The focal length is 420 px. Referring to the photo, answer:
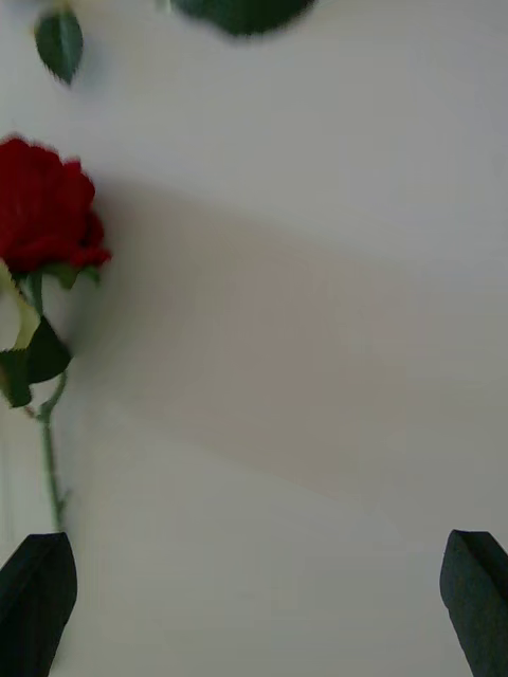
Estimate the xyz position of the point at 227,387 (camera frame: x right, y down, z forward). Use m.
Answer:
(-0.012, 0.027, 0.237)

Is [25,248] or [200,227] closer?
[25,248]

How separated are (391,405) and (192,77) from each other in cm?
21.5

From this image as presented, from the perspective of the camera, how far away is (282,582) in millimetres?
235

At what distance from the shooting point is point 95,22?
24.5 centimetres

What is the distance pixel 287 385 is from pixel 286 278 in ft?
0.19

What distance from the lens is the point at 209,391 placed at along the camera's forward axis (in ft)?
0.78

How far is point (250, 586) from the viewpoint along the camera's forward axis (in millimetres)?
238

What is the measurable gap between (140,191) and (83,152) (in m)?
0.04

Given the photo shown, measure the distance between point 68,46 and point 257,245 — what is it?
0.15 m

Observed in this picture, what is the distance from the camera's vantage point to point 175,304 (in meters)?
0.24

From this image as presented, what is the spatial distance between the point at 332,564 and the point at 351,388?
99 mm

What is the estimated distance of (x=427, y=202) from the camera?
216mm

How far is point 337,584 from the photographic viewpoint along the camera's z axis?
0.23 meters

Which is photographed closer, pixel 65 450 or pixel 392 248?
pixel 392 248

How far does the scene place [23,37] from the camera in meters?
0.25

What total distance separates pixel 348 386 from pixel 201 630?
170 millimetres

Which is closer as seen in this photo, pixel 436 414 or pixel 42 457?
pixel 436 414

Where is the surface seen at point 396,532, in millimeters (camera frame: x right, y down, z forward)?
(80, 104, 224)

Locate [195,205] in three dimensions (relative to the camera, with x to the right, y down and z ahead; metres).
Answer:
(-0.031, -0.077, 0.237)

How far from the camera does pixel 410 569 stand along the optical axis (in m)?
0.22
